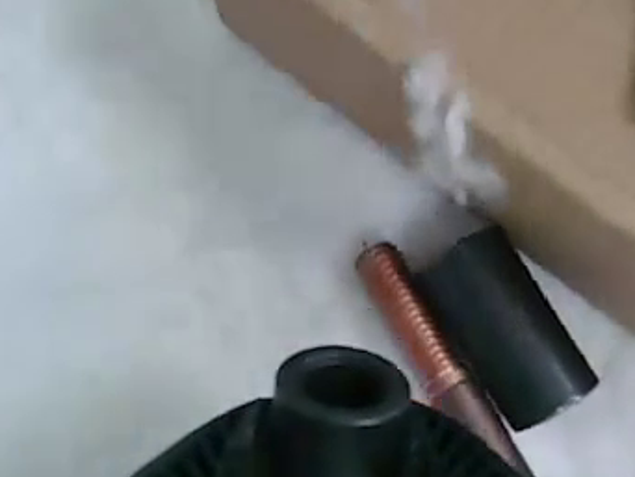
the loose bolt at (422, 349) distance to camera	14.8 cm
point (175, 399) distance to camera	15.3 cm
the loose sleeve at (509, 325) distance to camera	14.2 cm
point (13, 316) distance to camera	15.6 cm
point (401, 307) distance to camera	15.0 cm
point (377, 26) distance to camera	12.7 cm
